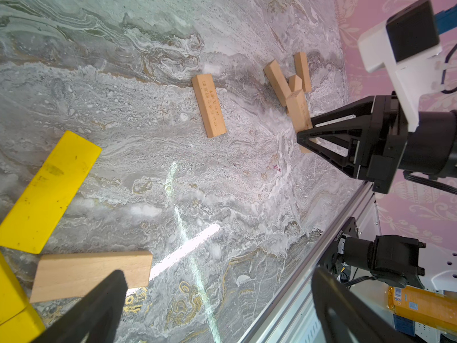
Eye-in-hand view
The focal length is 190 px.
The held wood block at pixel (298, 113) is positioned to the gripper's right.
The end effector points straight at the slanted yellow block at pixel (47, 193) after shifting 13.5 cm to the left and 0.3 cm up.
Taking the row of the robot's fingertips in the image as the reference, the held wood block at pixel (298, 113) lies above it.
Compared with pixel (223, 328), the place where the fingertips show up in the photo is higher.
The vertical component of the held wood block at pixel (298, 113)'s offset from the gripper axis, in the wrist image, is 3.7 cm up.
